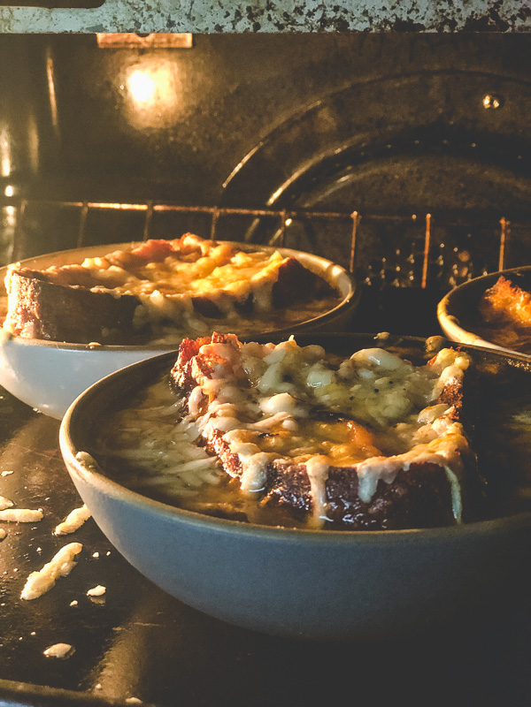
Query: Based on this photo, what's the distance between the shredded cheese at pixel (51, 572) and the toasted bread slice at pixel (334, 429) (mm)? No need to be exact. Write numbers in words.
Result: one hundred eight millimetres
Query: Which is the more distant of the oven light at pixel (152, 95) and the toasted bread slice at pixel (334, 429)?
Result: the oven light
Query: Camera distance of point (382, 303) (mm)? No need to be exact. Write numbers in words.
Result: six hundred eight millimetres
